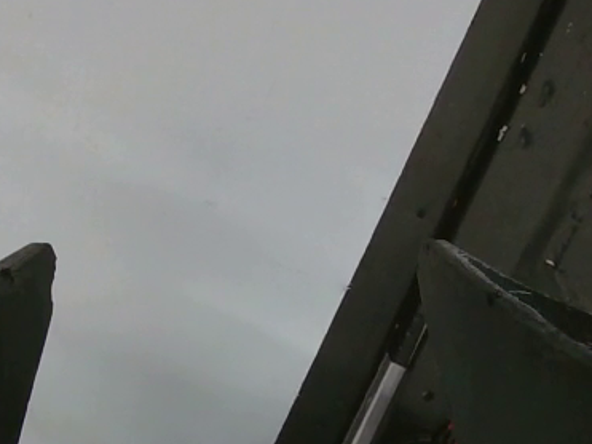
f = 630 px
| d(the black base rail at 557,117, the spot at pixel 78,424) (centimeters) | 34.2 |
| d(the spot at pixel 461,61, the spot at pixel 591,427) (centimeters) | 31.5 |
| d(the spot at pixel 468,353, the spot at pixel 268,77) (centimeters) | 27.2 |
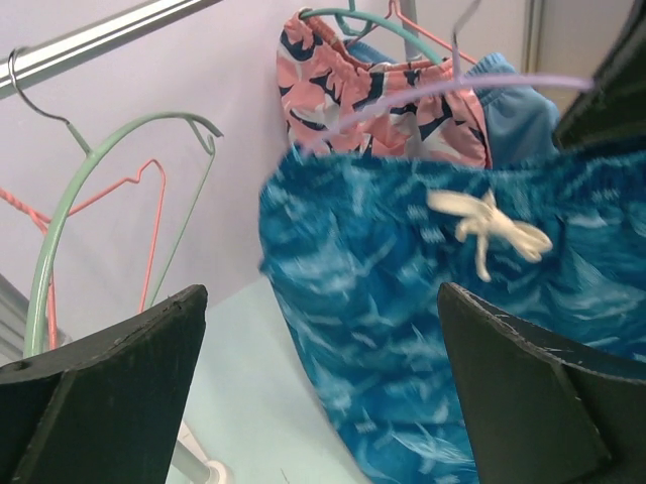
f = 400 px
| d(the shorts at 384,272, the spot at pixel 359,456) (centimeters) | 30.0 |
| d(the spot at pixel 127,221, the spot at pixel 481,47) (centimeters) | 79.7 |
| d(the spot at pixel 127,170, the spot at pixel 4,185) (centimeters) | 15.6 |
